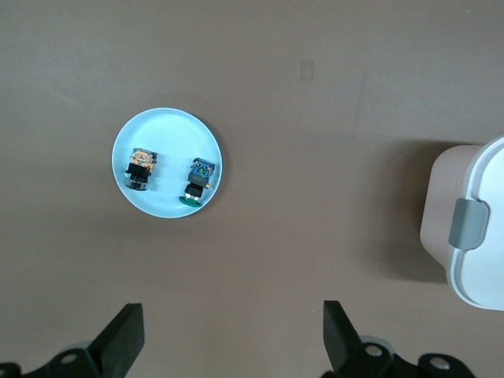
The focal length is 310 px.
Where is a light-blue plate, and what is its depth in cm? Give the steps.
Position in the image: (168, 131)
Edges: (112, 163), (221, 163)
Span in the image = 221 - 112 = 109 px
True span: about 18.3 cm
Depth = focal length * true span / span in the image = 310 * 18.3 / 109 = 52.0 cm
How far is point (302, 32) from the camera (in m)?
0.48
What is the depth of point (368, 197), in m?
0.53
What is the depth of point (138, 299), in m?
0.58
